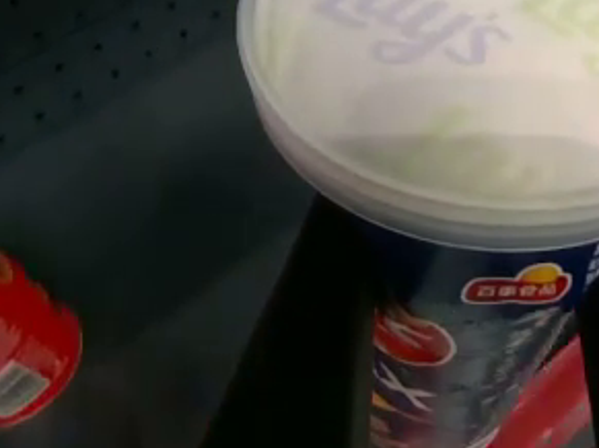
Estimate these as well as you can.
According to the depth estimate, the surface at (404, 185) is 8 cm from the camera.
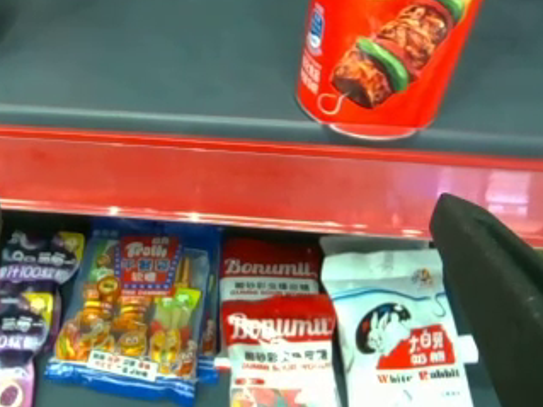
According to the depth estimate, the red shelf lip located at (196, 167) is 25 cm from the camera.
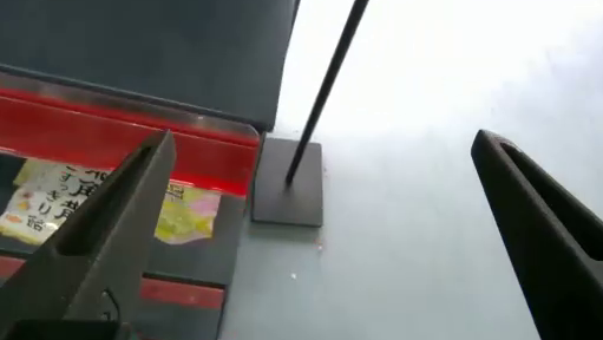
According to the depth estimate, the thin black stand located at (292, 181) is 112 cm from the camera.
